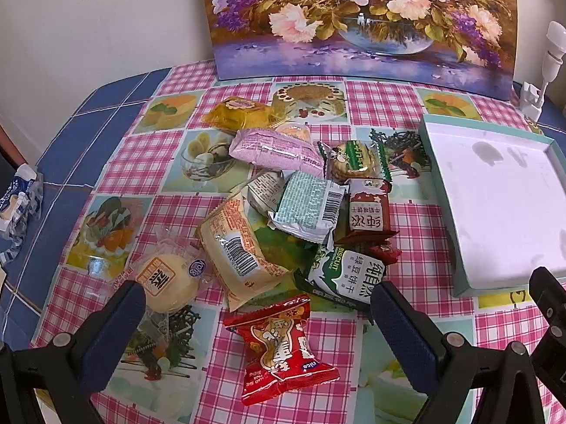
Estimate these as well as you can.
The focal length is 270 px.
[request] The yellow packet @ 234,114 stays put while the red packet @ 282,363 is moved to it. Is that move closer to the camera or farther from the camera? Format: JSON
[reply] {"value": "farther"}
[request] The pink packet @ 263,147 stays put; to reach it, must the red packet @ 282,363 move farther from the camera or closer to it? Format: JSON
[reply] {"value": "farther"}
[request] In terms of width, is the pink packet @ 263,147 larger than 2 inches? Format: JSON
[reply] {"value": false}
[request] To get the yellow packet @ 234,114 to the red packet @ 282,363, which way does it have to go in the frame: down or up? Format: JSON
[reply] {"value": "down"}
